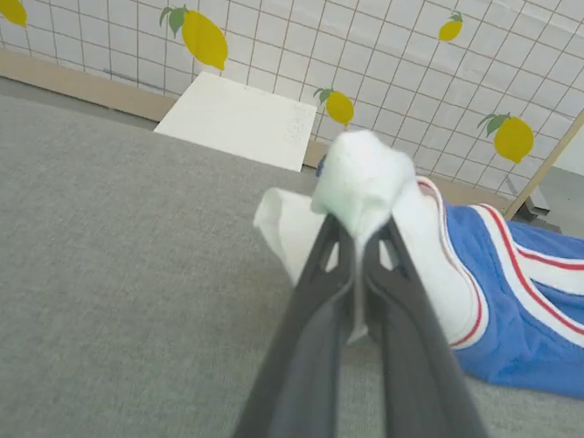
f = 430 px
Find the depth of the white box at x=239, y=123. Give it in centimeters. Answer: About 69.4 centimeters
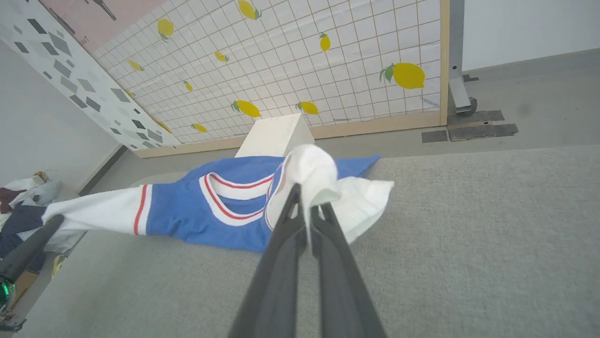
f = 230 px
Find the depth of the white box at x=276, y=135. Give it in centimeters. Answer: About 83.2 centimeters
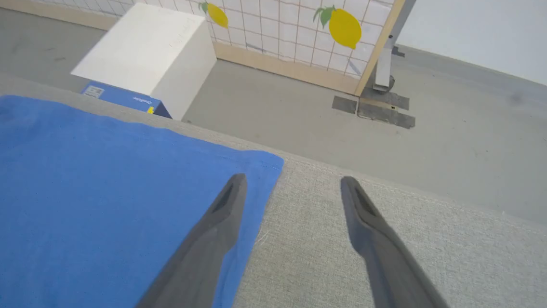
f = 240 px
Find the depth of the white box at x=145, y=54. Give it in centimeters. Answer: About 59.6 centimeters
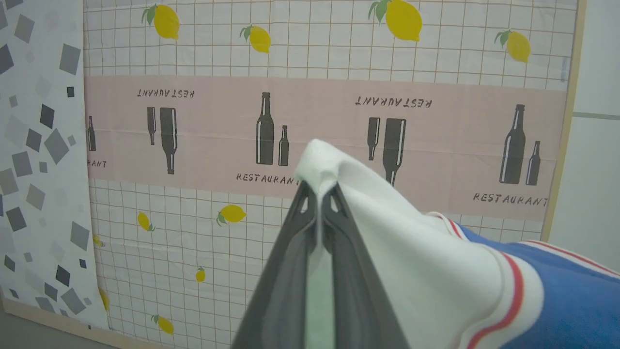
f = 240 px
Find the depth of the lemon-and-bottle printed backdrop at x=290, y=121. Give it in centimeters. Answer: About 58.6 centimeters
